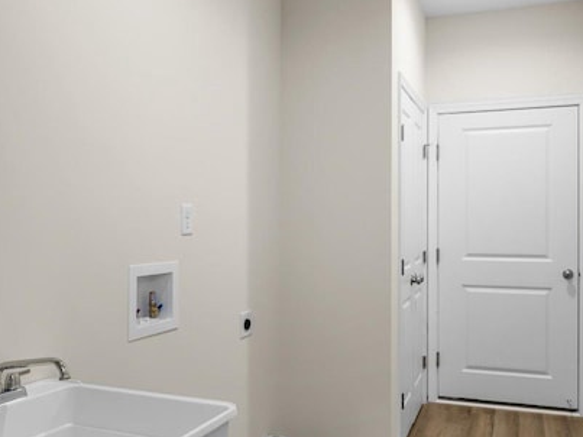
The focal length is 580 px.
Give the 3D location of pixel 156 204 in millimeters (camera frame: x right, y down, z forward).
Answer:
(-489, -50, 2125)

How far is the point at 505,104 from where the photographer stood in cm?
392

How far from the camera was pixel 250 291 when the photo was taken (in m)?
2.82

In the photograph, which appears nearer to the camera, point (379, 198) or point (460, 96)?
point (379, 198)

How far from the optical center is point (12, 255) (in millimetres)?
1554

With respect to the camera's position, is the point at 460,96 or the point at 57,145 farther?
the point at 460,96

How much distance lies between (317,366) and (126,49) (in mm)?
1898

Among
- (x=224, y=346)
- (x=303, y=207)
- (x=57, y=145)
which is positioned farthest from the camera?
(x=303, y=207)

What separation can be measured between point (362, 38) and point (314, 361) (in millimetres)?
1733

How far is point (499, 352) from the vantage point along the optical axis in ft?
13.0

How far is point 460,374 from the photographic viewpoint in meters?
4.04

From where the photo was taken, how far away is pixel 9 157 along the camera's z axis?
1547 millimetres

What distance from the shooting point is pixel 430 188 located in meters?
4.10

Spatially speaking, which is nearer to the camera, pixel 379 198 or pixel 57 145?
pixel 57 145

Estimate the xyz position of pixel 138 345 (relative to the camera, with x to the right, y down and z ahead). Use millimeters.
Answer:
(-532, 441, 2026)

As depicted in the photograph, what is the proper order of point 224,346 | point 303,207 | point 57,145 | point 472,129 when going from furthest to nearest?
point 472,129, point 303,207, point 224,346, point 57,145

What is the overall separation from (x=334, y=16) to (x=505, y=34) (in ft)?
4.99

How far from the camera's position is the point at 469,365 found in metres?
4.03

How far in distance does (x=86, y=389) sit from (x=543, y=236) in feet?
10.6

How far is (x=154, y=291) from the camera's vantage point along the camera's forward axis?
2161mm

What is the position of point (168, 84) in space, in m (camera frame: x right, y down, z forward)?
(-0.46, -0.50, 2.20)

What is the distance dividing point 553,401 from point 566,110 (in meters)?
1.96

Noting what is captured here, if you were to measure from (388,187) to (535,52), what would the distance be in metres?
1.76
